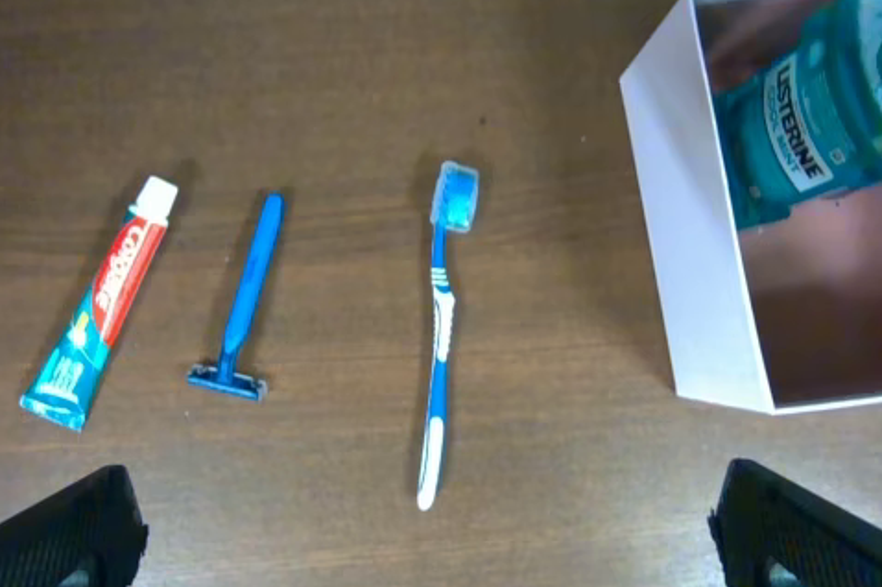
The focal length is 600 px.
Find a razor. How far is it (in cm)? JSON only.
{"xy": [246, 301], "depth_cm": 32.6}
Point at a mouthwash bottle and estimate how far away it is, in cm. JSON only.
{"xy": [818, 107], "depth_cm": 23.5}
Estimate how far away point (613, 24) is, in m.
0.362
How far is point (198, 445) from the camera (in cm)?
33.0
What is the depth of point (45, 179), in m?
0.345
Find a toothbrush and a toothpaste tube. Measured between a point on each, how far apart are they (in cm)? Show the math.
Toothbrush: pixel (441, 327), depth ≈ 33.1 cm
Toothpaste tube: pixel (106, 325), depth ≈ 32.3 cm
Difference across the image ≈ 18.2 cm
Depth difference = 33.1 − 32.3 = 0.8 cm
Total distance = √(difference across the image² + depth difference²) = √(18.2² + 0.8²) = 18.2 cm
